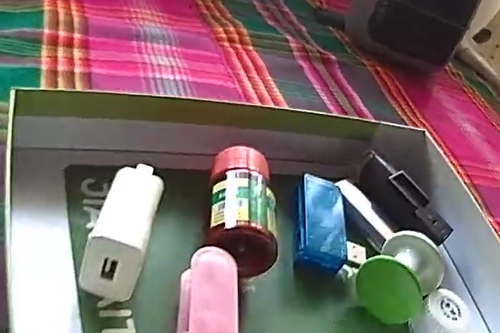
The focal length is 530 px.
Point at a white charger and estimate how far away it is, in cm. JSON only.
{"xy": [122, 228], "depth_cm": 18.1}
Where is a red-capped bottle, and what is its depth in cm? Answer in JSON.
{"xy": [241, 209], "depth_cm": 21.5}
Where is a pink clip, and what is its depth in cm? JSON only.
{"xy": [211, 312], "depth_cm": 18.1}
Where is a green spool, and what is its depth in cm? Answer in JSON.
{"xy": [394, 286], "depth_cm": 21.9}
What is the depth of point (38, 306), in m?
0.19
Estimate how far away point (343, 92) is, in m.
0.38
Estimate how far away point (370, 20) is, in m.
0.42
